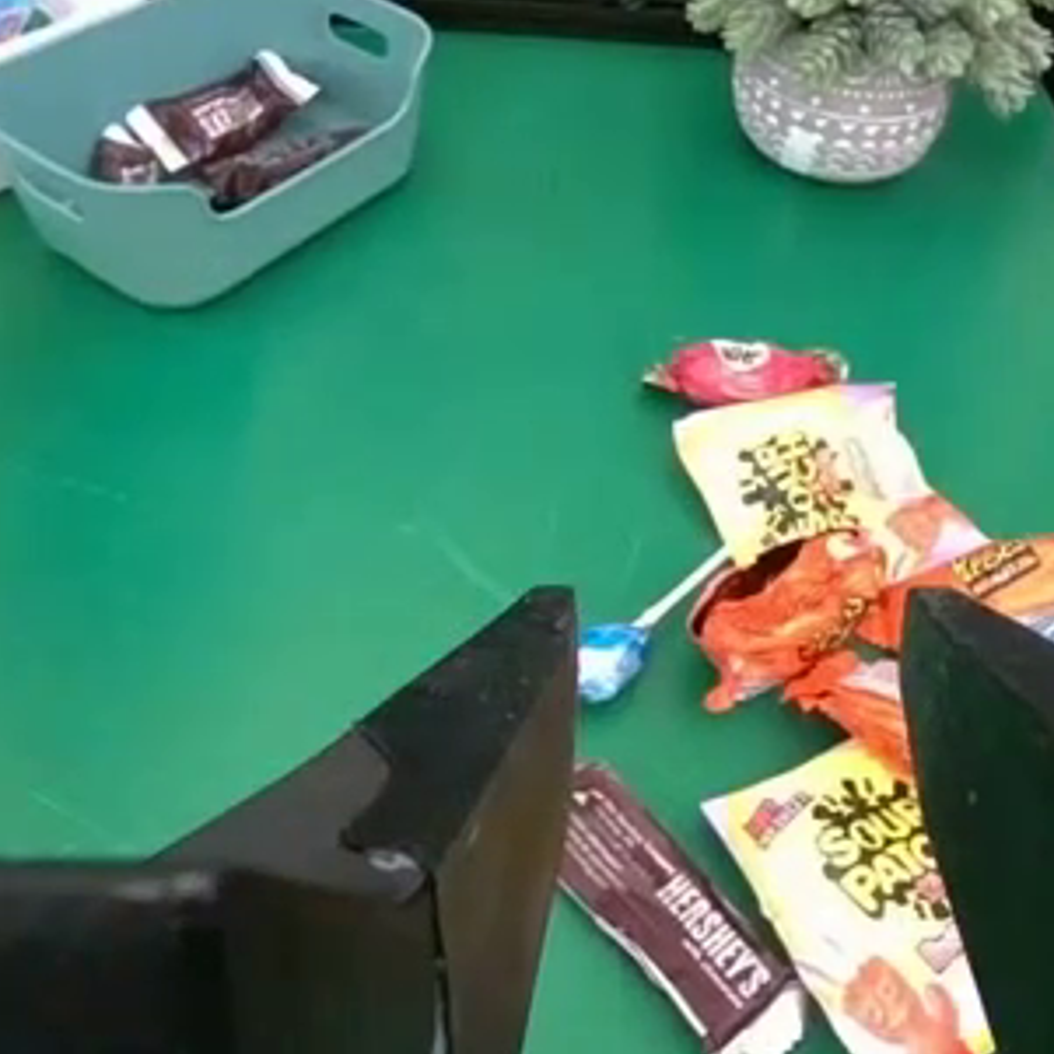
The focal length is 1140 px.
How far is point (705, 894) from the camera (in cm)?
26.6
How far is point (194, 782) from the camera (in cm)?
28.3
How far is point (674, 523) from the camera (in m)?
0.354
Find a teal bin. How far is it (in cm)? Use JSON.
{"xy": [148, 239], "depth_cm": 37.2}
